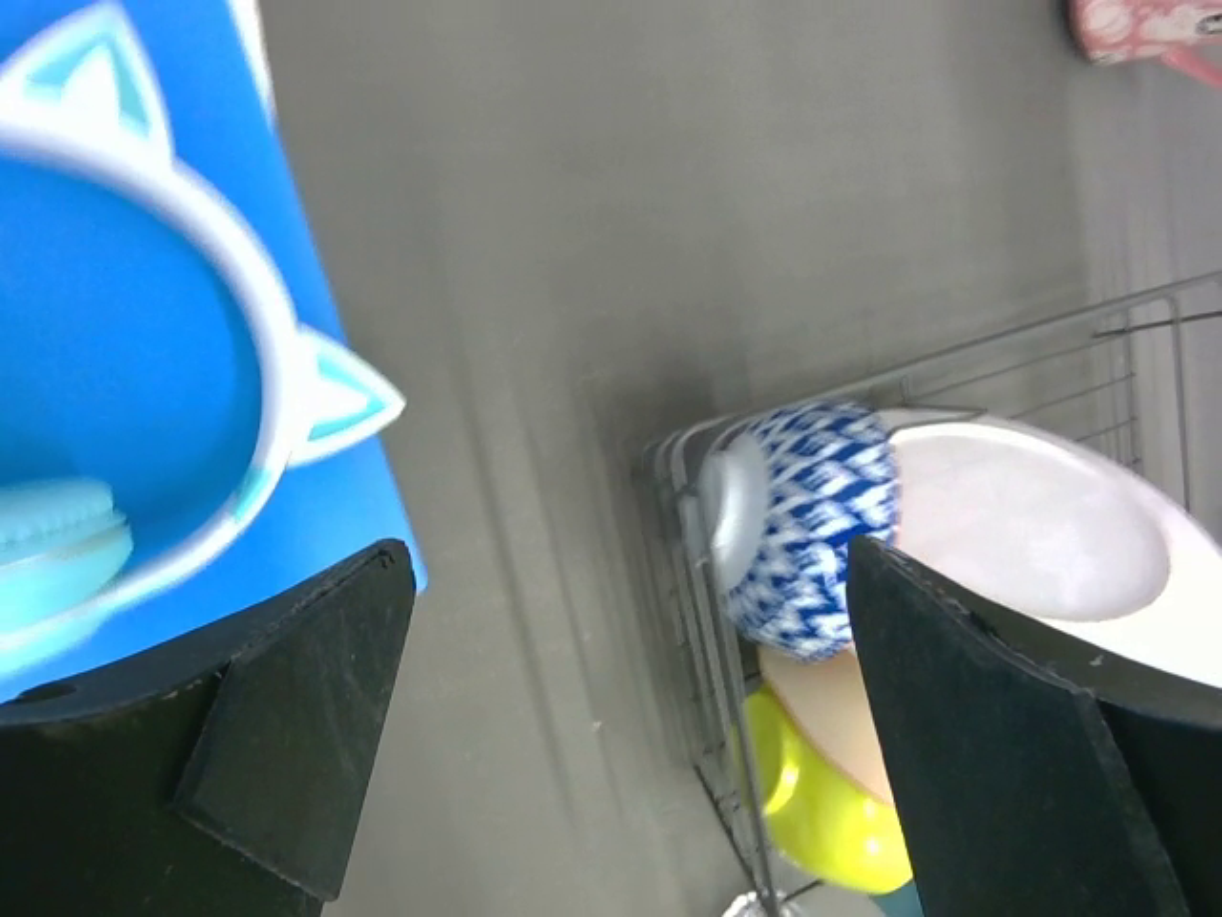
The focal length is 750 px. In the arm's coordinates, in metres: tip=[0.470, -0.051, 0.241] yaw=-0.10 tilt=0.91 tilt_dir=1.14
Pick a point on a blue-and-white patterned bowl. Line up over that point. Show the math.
Blue-and-white patterned bowl: pixel (808, 478)
Going straight down, the gripper lands at: (451, 488)
Error right in the picture ~ 0.119 m
Error up in the picture ~ 0.008 m
Picture right, in the arm's axes = (cos(yaw), sin(yaw)) = (cos(-0.10), sin(-0.10)) = (0.995, -0.100)
Picture up, in the arm's axes = (-sin(yaw), cos(yaw)) = (0.100, 0.995)
Move = error right * picture right + error up * picture up = 0.119 * (0.995, -0.100) + 0.008 * (0.100, 0.995) = (0.119, -0.004) m
Goal = tip + move = (0.470, -0.051) + (0.119, -0.004) = (0.589, -0.055) m
Length of the move = sqrt(0.119**2 + (-0.004)**2) = 0.119 m
Lined up already (within 0.02 m)? 0.119 >= 0.02, so no
